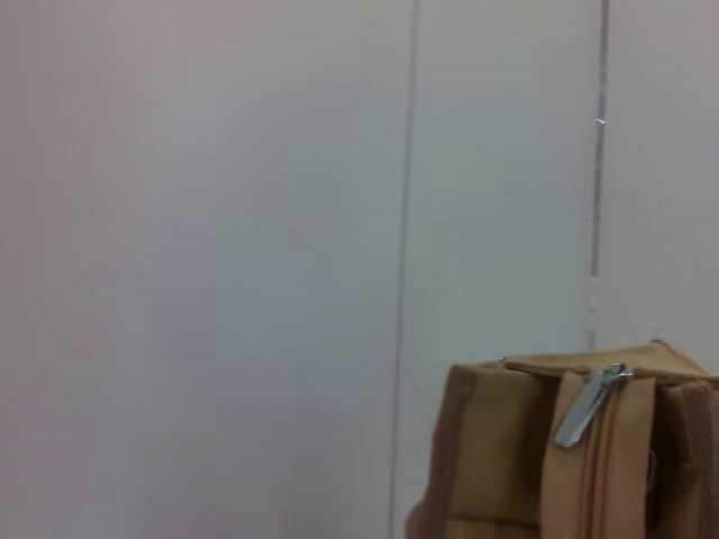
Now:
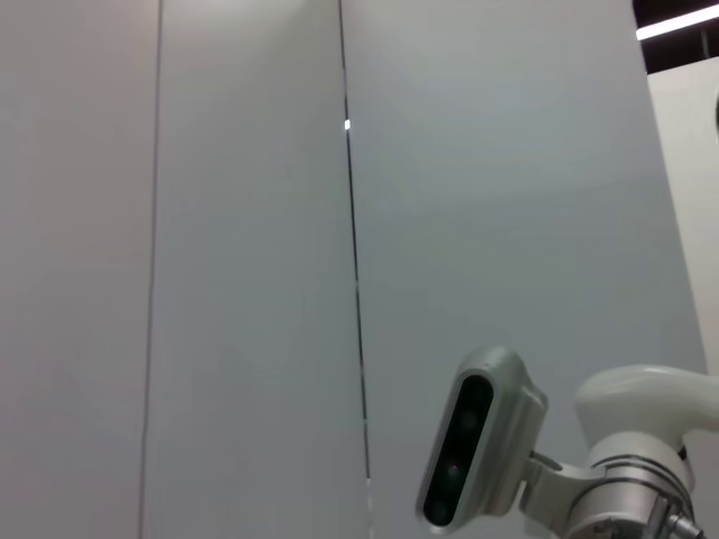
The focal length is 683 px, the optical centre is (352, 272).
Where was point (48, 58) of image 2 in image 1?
out of view
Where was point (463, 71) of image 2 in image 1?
out of view
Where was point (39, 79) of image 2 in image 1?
out of view
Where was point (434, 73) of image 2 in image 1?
out of view
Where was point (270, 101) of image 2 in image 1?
out of view
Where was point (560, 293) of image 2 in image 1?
out of view
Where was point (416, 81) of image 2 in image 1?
out of view
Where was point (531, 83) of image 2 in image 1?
out of view
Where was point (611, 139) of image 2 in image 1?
out of view
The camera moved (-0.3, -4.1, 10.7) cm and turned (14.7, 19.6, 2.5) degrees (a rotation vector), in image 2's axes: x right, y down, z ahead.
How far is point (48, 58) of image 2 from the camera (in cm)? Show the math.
Same point in image 1: out of view, so can't triangulate
Estimated depth: about 53.0 cm
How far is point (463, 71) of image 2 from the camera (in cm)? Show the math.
Same point in image 1: out of view, so can't triangulate
Estimated depth: about 93.6 cm
